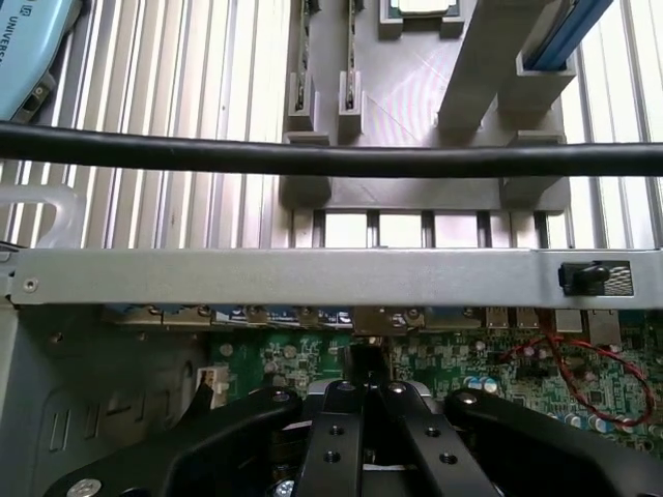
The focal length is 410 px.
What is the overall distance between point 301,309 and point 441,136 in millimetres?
205

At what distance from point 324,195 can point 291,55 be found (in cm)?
11.9

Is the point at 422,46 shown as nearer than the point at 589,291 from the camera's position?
No

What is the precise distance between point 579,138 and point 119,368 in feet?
1.096

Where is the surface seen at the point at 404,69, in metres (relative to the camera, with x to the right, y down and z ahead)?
(0.057, -0.143, 0.315)

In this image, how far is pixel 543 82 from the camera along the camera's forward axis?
26.8 cm

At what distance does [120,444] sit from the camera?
18.2cm

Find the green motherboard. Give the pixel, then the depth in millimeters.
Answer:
(584,385), 245 millimeters

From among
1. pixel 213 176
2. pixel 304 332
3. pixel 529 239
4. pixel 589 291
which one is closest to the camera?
pixel 589 291

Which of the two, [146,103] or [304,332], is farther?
[146,103]

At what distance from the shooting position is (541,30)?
253 mm

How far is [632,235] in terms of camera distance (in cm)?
28.4

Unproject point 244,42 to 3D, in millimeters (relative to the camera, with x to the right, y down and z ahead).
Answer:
(-71, -173, 333)

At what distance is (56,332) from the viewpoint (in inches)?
5.46

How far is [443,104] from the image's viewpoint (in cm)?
28.0

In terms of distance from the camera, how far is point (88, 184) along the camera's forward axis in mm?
313

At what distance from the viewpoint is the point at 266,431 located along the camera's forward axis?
10.1 centimetres

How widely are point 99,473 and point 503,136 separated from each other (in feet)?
1.014
